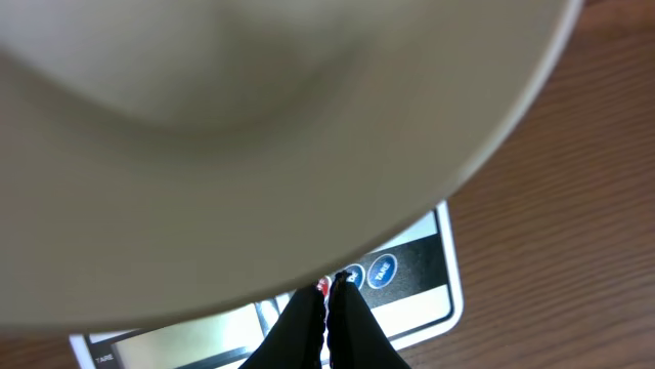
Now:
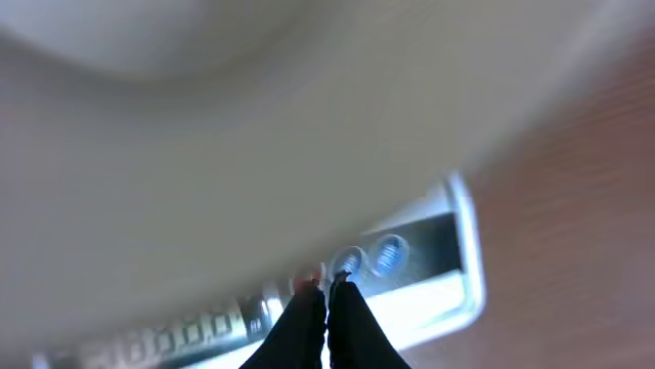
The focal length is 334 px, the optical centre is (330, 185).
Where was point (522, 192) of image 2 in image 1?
[493, 217]
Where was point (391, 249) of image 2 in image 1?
[387, 266]
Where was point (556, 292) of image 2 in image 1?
[525, 303]
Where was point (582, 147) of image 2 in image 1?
[542, 178]
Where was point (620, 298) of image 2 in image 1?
[581, 308]
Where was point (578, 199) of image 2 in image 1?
[541, 222]
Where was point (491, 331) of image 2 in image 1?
[471, 338]
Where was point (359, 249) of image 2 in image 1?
[360, 267]
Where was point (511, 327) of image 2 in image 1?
[488, 334]
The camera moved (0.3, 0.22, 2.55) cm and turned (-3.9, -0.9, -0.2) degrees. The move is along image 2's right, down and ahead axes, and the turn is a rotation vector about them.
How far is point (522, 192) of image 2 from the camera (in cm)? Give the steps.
In image 1: (493, 217)
Lens distortion: small
Without the rotation = (493, 217) rotated by (3.9, 0.9, 0.2) degrees = (499, 195)
Shift in x = 499 - 522 = -23 px
Pixels from centre = 499 - 330 = 169 px
Depth = (focal length * move right - pixels from centre * move ahead) / shift = (334 * 0.3 - 169 * 2.55) / (-23) = (100.2 - 430.95) / (-23) = -330.75 / (-23) = 14.4 cm
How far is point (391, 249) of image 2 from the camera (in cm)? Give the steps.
In image 1: (387, 266)
Lens distortion: small
Without the rotation = (387, 266) rotated by (3.9, 0.9, 0.2) degrees = (391, 243)
Shift in y = 243 - 249 = -6 px, too small to triangulate
Depth ≈ 11.4 cm
